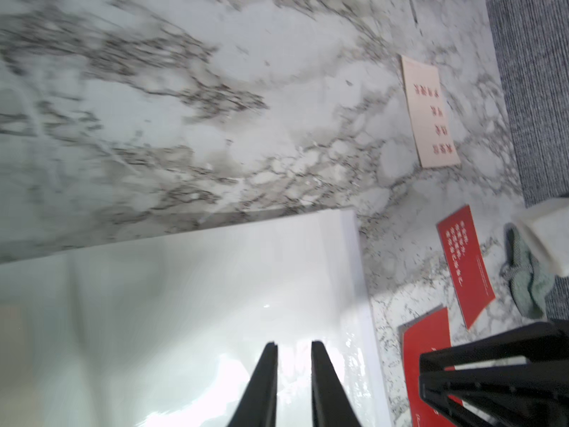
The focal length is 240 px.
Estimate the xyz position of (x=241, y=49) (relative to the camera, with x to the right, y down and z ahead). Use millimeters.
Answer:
(-36, -129, 204)

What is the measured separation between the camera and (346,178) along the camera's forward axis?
240 mm

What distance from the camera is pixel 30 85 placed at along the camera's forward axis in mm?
138

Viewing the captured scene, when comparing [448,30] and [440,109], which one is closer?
[440,109]

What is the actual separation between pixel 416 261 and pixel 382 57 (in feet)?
0.78

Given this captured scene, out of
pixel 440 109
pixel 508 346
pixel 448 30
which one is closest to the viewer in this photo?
pixel 508 346

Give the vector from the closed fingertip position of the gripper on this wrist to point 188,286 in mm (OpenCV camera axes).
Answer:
(-60, -11, 49)

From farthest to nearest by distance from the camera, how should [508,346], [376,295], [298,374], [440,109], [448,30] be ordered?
[448,30] → [440,109] → [376,295] → [298,374] → [508,346]

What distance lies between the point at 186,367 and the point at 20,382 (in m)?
0.07

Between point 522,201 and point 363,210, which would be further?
point 522,201

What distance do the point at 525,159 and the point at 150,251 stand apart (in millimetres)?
712

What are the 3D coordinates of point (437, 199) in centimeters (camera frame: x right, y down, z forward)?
(20.3, -1.8, 31.2)

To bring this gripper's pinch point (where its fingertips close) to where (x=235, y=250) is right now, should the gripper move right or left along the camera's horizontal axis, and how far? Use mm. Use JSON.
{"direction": "left", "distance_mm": 35}

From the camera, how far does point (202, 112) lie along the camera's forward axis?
0.18 metres

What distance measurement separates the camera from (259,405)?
63 mm

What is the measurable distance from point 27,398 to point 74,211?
3.33 inches

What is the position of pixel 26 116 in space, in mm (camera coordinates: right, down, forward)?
(-141, -50, 135)

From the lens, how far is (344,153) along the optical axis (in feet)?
0.80

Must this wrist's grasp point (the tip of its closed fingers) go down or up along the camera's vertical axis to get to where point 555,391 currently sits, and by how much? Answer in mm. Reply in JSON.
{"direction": "down", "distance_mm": 22}

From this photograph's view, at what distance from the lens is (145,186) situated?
157mm

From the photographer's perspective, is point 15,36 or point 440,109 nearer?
point 15,36

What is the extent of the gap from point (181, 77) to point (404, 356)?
1.033 ft

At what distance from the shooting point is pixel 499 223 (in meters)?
0.39

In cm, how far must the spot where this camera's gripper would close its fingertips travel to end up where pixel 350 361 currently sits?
14.1

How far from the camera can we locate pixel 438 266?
0.968 feet

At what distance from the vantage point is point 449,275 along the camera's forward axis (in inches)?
12.05

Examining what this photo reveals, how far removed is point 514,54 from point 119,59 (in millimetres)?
713
